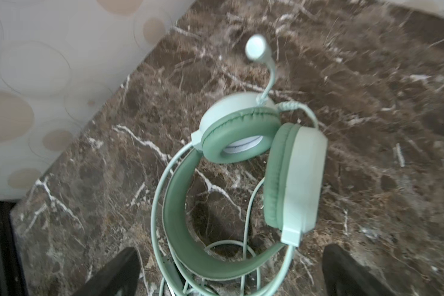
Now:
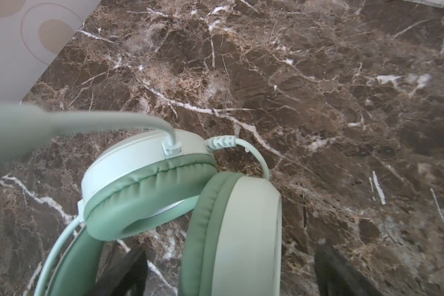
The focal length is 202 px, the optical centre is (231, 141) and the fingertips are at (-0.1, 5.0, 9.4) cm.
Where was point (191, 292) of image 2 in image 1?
[274, 180]
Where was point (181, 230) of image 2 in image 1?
[245, 170]
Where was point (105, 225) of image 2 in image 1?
[218, 141]
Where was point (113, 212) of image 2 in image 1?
[227, 131]
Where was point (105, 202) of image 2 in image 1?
[223, 125]
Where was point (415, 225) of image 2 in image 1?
[425, 182]
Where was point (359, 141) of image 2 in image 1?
[389, 121]
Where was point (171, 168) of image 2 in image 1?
[260, 113]
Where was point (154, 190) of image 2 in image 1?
[251, 122]
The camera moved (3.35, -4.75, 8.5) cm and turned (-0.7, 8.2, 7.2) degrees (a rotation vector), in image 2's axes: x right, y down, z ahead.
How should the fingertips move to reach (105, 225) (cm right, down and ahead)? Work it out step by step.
Same point in image 1: (218, 141)
Lens distortion: small
With the camera's turn undone = (218, 141) rotated by (0.7, -8.2, -7.2) degrees = (189, 142)
Shift in x = 189 − 105 = 84 px
Pixels from centre = 189 − 231 = -42 px
Depth = (focal length × move right − pixels from centre × move ahead) / shift = (202 × 3.35 − (-42) × 8.5) / 84 = (676.7 − (-357)) / 84 = 1033.7 / 84 = 12.3 cm
Right of the camera ≈ -7.7 cm
Down from the camera ≈ 4.8 cm
From the fingertips = (right, down, depth) − fingertips = (-7.7, 4.8, 12.3) − (-0.1, 5.0, 9.4) = (-7.6, -0.2, 2.9) cm
Is that point where the fingertips would close? no
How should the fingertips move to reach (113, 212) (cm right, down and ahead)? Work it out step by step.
Same point in image 1: (227, 131)
Lens distortion: small
With the camera's turn undone = (227, 131) rotated by (0.7, -8.2, -7.2) degrees = (196, 131)
Shift in x = 196 − 113 = 83 px
Pixels from centre = 196 − 231 = -35 px
Depth = (focal length × move right − pixels from centre × move ahead) / shift = (202 × 3.35 − (-35) × 8.5) / 83 = (676.7 − (-297.5)) / 83 = 974.2 / 83 = 11.7 cm
Right of the camera ≈ -6.9 cm
Down from the camera ≈ 3.9 cm
From the fingertips = (right, down, depth) − fingertips = (-6.9, 3.9, 11.7) − (-0.1, 5.0, 9.4) = (-6.8, -1.1, 2.3) cm
Is that point where the fingertips would close? no
